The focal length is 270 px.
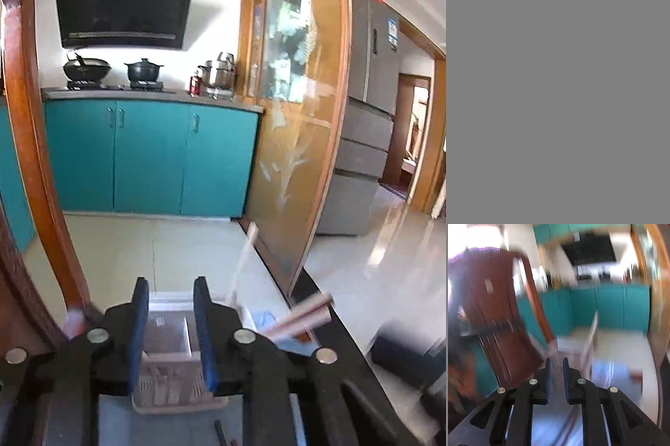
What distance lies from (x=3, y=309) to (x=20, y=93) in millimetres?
198

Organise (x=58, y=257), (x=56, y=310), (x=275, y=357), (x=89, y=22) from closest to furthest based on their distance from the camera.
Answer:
1. (x=275, y=357)
2. (x=58, y=257)
3. (x=56, y=310)
4. (x=89, y=22)

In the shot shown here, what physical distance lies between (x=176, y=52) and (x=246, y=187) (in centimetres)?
110.8

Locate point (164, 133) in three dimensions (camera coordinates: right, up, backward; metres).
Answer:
(-0.322, 0.518, -1.463)

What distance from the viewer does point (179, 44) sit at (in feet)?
5.273

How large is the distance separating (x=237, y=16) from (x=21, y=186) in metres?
1.952

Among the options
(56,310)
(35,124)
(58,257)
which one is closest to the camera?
(35,124)

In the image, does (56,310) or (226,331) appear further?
(56,310)

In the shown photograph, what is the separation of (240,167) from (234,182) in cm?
10.6

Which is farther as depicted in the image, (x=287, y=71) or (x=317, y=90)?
(x=287, y=71)

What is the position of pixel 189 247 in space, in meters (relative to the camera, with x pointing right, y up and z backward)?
(-0.187, -0.136, -1.498)

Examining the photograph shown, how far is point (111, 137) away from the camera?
138.5cm

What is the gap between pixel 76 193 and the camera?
1471mm

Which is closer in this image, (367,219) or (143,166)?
(143,166)

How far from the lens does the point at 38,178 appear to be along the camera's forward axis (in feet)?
0.728

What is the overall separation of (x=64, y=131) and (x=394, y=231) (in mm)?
3009

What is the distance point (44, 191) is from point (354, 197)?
198.8 centimetres

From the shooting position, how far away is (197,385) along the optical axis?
259 millimetres

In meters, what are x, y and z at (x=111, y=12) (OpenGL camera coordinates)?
(-0.642, 1.392, -1.250)

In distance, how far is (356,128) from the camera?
1.599 meters

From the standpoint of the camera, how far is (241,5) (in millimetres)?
1622

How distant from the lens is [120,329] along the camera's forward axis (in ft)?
0.251

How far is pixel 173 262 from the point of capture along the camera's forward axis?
1348 millimetres
